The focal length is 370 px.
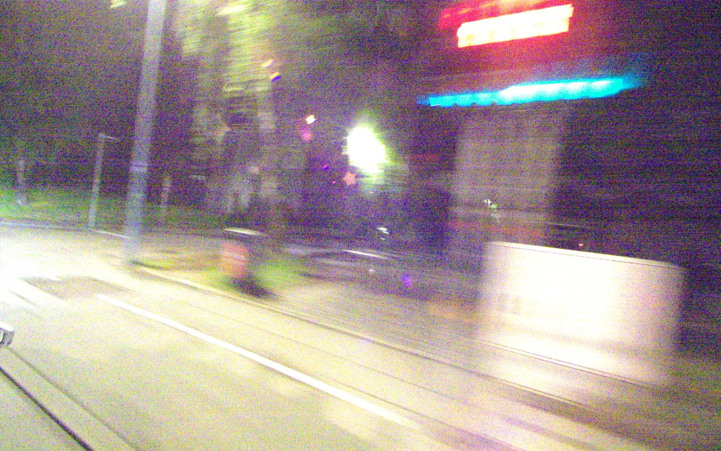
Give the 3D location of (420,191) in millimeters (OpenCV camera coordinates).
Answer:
(2950, -2168, 18853)

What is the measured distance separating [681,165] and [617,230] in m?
11.6

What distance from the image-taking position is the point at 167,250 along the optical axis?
1180 cm

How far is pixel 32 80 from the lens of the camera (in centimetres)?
1666

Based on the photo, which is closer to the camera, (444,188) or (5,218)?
(444,188)

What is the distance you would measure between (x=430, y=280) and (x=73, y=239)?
39.0 ft

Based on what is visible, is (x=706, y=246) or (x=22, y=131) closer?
(x=706, y=246)

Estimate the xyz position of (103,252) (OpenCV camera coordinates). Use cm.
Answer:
(-678, 43, 971)

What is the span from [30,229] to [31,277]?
11.1 m

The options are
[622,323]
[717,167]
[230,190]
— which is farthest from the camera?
[230,190]

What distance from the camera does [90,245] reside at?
37.1ft

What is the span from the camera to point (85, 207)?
1960 centimetres

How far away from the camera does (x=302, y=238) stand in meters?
27.6

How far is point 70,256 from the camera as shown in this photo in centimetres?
868

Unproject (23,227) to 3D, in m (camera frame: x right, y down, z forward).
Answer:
(-13.11, -0.30, 14.37)

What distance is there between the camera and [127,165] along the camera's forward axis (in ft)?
73.9

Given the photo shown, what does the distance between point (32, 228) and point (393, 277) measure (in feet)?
47.1

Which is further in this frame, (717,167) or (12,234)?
(12,234)

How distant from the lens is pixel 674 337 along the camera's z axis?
272 inches

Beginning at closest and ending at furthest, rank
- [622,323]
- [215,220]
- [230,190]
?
[622,323] → [215,220] → [230,190]

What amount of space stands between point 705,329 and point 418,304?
6.40 m

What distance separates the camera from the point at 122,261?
8871 mm

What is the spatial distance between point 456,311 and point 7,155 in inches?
864
